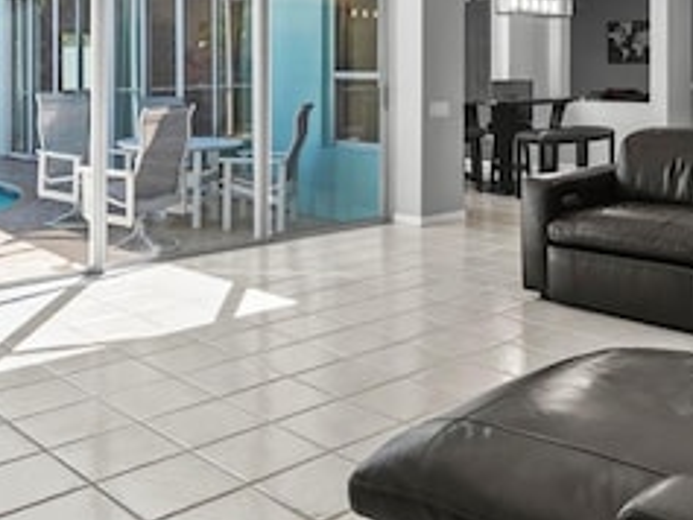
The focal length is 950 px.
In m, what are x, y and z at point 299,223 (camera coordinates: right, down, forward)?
(-0.33, -0.28, 6.79)

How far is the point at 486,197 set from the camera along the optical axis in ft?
29.1

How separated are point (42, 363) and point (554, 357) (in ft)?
6.75

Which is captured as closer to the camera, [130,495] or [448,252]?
[130,495]

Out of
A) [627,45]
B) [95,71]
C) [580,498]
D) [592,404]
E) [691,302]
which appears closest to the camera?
[580,498]

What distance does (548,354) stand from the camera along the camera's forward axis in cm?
397

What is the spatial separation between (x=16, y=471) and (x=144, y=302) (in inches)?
79.5

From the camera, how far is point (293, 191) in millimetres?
6764

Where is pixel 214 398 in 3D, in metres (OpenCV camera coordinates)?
(-0.46, 0.48, 3.48)

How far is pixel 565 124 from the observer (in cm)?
1042

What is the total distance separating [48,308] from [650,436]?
359cm

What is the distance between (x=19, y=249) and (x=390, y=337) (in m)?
2.74

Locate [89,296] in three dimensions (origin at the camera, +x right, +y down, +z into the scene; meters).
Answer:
(-1.32, 0.17, 5.00)

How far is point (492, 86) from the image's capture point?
9.66 m

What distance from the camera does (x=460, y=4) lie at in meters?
7.09

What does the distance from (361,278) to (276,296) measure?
0.59 metres

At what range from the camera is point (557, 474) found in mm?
1635

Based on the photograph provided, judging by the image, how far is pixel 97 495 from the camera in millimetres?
2730

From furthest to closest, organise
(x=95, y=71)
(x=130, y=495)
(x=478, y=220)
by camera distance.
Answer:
(x=478, y=220)
(x=95, y=71)
(x=130, y=495)

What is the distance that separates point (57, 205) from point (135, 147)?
68cm

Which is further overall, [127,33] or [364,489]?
[127,33]

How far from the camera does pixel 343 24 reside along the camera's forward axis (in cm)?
686

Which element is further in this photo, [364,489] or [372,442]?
[372,442]
